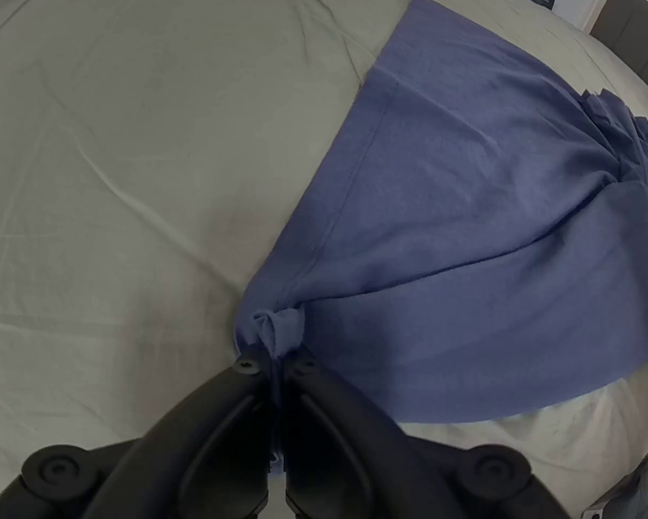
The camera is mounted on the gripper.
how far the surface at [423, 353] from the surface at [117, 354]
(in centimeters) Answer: around 13.9 cm
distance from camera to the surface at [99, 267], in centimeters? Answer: around 11.0 cm
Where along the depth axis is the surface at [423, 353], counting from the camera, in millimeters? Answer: around 147 mm
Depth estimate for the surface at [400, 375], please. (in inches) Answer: around 5.6 in
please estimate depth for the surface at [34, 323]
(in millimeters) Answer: around 92 mm
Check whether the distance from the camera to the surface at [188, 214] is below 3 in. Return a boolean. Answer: false
